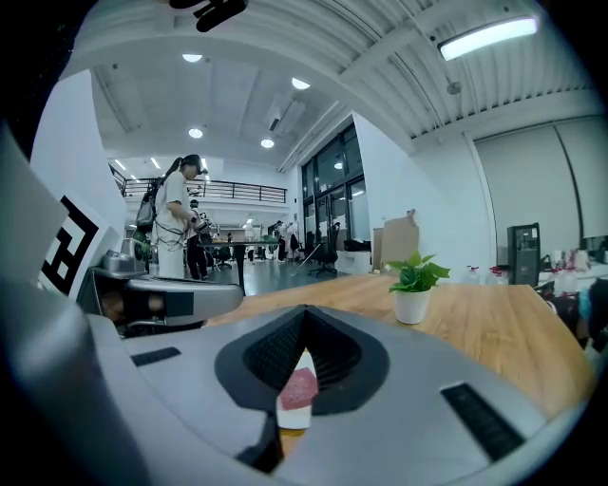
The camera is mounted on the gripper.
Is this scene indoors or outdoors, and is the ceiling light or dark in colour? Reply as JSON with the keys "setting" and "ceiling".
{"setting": "indoors", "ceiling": "light"}
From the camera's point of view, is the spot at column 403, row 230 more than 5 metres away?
no
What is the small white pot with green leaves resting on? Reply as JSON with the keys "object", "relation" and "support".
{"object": "potted plant", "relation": "on", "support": "table"}
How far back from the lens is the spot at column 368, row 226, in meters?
3.52 metres
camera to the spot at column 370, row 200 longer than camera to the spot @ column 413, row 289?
yes
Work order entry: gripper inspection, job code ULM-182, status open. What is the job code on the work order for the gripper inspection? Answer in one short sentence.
The job code is ULM-182.
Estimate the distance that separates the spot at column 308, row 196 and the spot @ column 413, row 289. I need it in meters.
5.72 metres
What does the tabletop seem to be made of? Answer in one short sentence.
The tabletop seems to be made of wood.
